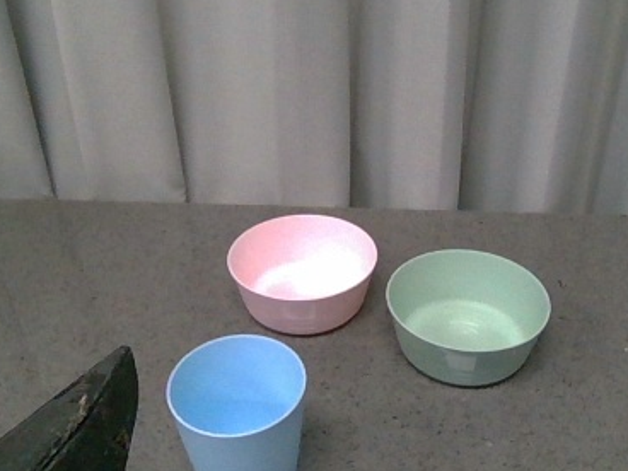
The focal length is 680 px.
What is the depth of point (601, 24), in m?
0.623
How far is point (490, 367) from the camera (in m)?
0.461
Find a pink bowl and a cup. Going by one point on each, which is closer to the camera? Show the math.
Pink bowl: at (299, 268), depth ≈ 59.8 cm
Cup: at (234, 393), depth ≈ 41.3 cm
Comparison: 41.3 < 59.8
Closer to the camera: cup
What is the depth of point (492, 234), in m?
0.665
